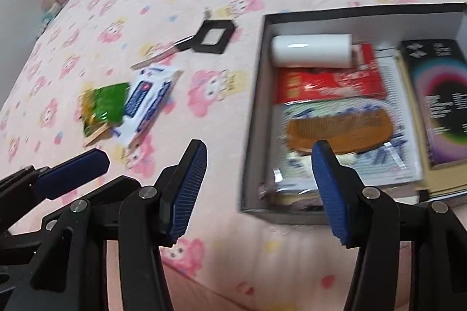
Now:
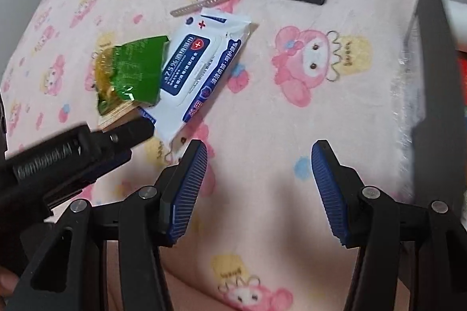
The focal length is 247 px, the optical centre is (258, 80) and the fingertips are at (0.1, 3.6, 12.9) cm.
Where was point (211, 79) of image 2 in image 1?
[153, 106]
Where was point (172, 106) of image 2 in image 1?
[130, 124]
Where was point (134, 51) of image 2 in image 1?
[107, 92]
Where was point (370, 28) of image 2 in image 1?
[249, 64]
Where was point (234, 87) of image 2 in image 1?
[166, 110]
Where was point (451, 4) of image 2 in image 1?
[279, 39]
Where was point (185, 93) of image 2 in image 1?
[137, 116]
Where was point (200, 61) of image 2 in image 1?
[147, 96]
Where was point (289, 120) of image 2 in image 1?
[194, 127]
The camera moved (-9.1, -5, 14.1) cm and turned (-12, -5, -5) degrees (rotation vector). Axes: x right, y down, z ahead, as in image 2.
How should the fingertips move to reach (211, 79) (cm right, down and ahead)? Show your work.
Same point in image 1: (153, 106)
Lens distortion: too large to triangulate
Depth ~ 24.6 cm
Right of the camera = (x - centre x) * depth / focal length = (211 - 258) * 24.6 / 247 = -4.7 cm
Down from the camera = (y - centre y) * depth / focal length = (79 - 80) * 24.6 / 247 = -0.1 cm
Offset = (right, down, depth) - fingertips = (-4.7, -0.1, 24.6) - (0.1, 3.6, 12.9) = (-4.8, -3.7, 11.7) cm
If I closed now, would that point be between the fingertips? no
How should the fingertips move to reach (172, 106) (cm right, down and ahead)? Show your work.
Same point in image 1: (130, 124)
Lens distortion: too large to triangulate
Depth ~ 24.7 cm
Right of the camera ~ -9.0 cm
Down from the camera ~ 2.7 cm
Offset = (right, down, depth) - fingertips = (-9.0, 2.7, 24.7) - (0.1, 3.6, 12.9) = (-9.1, -0.9, 11.8) cm
If I closed now, would that point be between the fingertips? no
